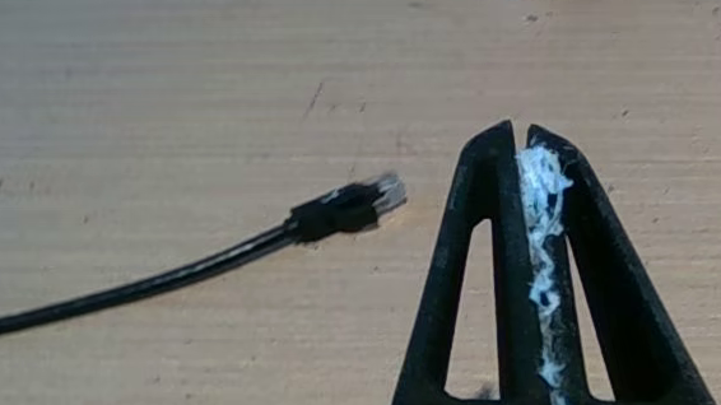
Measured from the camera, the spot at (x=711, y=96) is 345mm away.
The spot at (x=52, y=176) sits 350mm from the camera.
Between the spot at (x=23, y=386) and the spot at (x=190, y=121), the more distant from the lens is the spot at (x=190, y=121).
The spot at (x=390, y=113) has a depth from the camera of 357mm.
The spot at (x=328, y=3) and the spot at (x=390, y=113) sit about 86mm from each other.
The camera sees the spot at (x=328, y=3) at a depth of 410mm.
